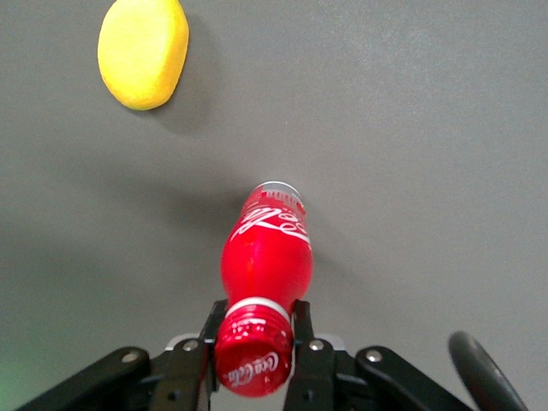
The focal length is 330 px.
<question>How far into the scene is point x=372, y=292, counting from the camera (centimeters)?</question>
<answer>29.4 centimeters</answer>
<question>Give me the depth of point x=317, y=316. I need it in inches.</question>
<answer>11.8 inches</answer>
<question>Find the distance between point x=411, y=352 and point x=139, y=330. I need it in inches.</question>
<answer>10.2 inches</answer>
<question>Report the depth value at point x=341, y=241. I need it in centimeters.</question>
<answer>28.0 centimeters</answer>
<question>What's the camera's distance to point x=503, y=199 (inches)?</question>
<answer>10.6 inches</answer>
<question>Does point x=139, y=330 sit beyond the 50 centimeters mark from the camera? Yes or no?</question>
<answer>No</answer>
